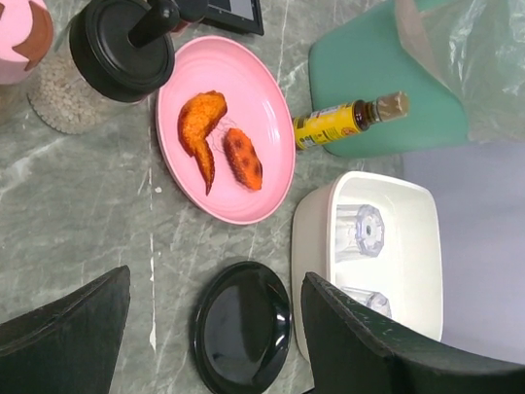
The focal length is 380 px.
If the image gets a direction arrow showing which way the black-lidded jar at pixel <121, 50> must move to reach the gripper, does it point left or right?
Answer:
right
Which way, rightward or leftward in the camera's view, must the small bottle at pixel <338, 121> be slid to knock into the black-lidded jar at pixel <121, 50>?
Answer:
leftward
If the black-lidded jar at pixel <121, 50> were perfectly sharp in this shot, would any blur on the small bottle at pixel <338, 121> come from it being behind the focus or in front of the focus?
Answer:
behind the focus
Rebuilding this photo as paper cutout layers, should the black-lidded jar at pixel <121, 50> be placed in front of the small bottle at pixel <338, 121>?
Answer:
yes
